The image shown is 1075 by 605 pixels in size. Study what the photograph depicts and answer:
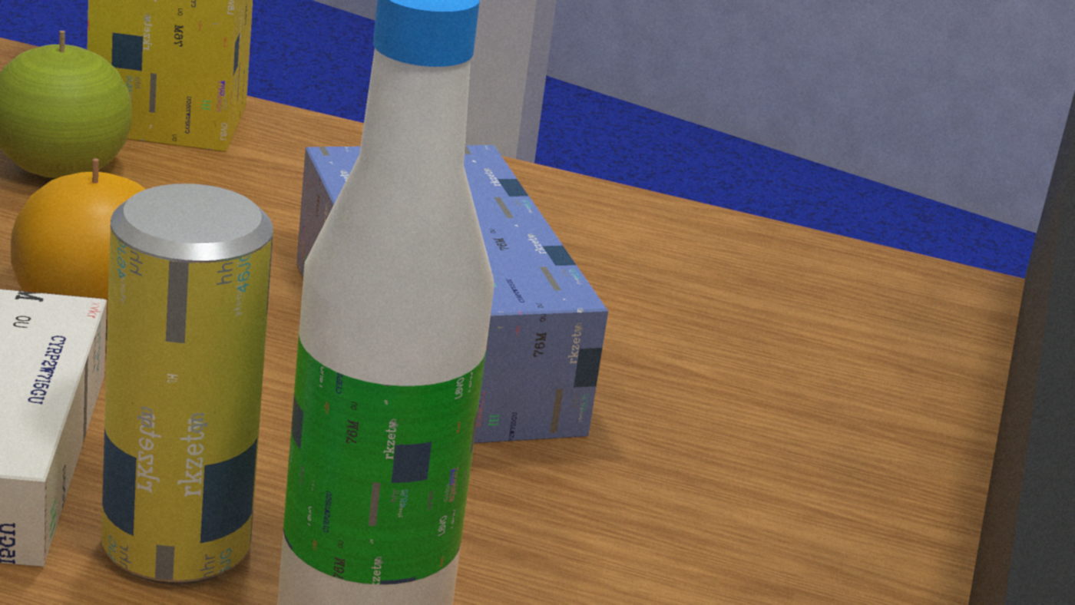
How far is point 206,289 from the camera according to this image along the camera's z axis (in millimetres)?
642

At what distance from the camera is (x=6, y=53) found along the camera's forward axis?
1.11 meters

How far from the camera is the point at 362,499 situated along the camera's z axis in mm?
632

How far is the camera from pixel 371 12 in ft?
12.77

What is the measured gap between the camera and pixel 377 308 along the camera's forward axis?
60.1cm

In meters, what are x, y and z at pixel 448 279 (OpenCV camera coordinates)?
(-0.027, -0.007, 0.605)

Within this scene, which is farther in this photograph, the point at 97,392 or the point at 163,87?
the point at 163,87

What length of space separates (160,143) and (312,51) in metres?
2.71

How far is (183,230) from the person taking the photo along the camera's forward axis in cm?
64.5

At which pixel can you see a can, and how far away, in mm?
[183, 380], 657 mm

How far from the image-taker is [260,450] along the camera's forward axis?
783 mm

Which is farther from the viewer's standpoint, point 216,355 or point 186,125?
point 186,125

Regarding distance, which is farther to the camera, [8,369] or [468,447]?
[8,369]

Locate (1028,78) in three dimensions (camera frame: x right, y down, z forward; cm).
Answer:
(81.1, -36.9, 329.4)

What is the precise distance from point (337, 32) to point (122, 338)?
3.21 metres

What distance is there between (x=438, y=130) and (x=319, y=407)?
0.10 m

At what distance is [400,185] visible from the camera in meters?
0.60

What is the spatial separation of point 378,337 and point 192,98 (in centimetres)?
44.4
